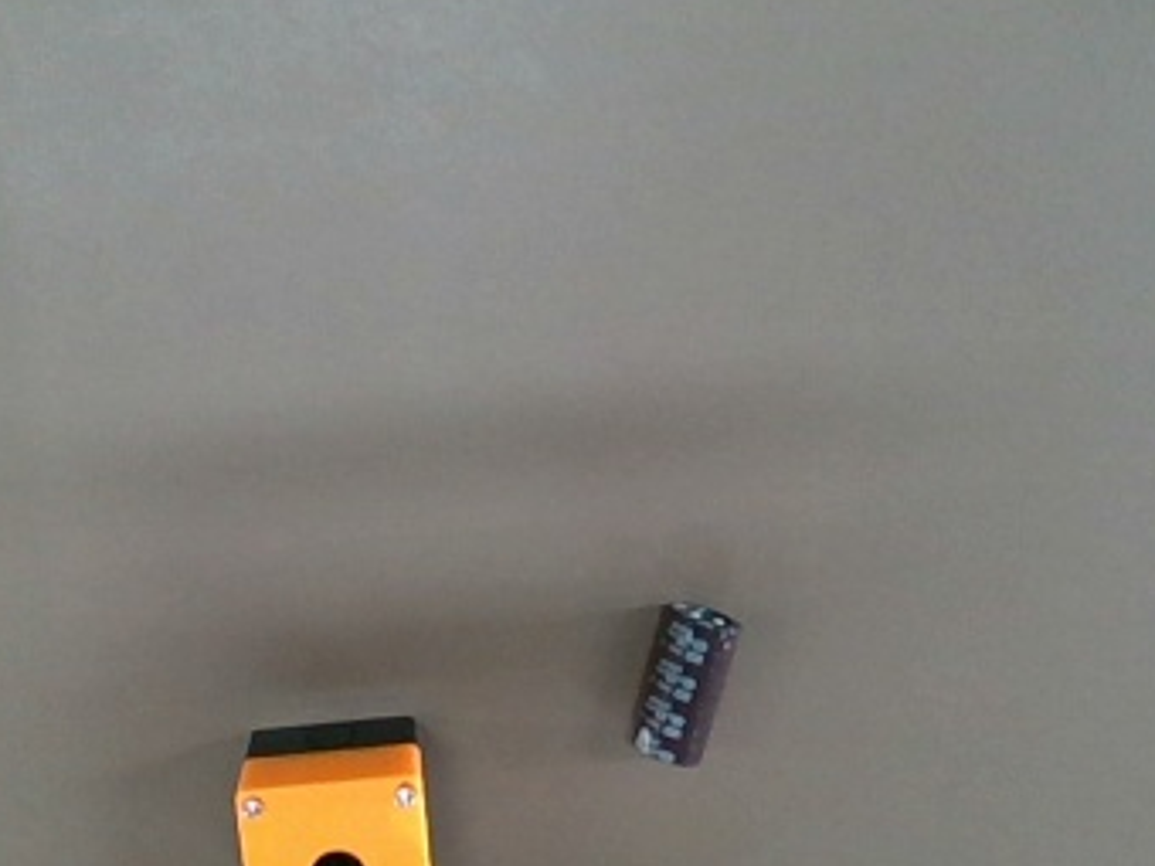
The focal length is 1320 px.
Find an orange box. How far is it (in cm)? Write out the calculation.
Position in the image: (331, 796)
Edges: (242, 854), (425, 838)
Size in the image = √((425 - 242)² + (854 - 838)²) = 184 px
True size ≈ 7.1 cm
Depth = focal length × true size / size in the image = 1320 × 7.1 / 184 = 50.9 cm
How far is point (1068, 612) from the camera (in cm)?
55.8
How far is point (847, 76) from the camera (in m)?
0.506
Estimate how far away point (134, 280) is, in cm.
51.8
